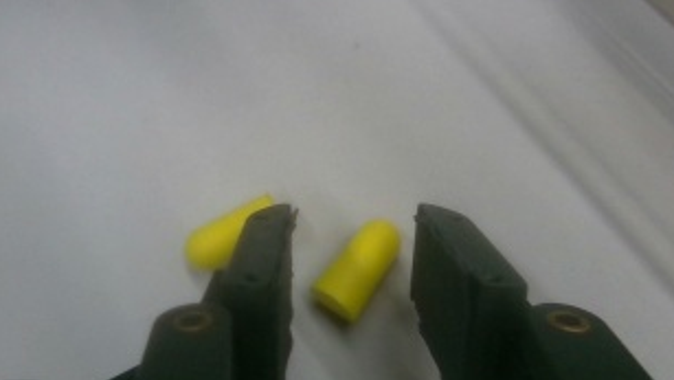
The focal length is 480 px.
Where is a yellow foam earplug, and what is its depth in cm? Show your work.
Pixel: (345, 286)
Endpoints: (331, 308), (389, 222)
Apparent size = √((389 - 331)² + (308 - 222)²) = 104 px
Physical size ≈ 2.5 cm
Depth = focal length × physical size / apparent size = 480 × 2.5 / 104 = 11.5 cm
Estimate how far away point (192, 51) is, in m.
0.14
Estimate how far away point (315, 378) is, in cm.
11.0
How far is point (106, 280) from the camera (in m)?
0.12
